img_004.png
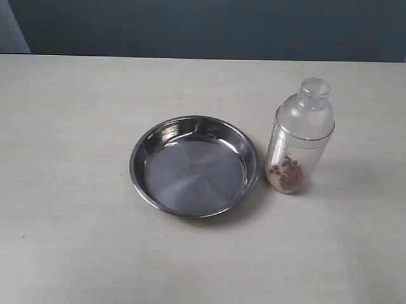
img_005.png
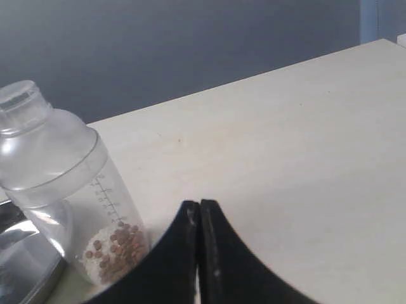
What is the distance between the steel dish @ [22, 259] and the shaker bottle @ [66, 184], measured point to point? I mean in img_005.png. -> 20.5 cm.
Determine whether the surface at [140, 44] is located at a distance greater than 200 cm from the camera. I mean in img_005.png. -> Nope.
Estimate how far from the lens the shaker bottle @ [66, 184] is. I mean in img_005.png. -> 23.9 cm.
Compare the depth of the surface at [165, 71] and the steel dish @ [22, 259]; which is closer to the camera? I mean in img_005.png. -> The steel dish @ [22, 259].
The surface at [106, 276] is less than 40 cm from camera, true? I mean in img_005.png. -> Yep.
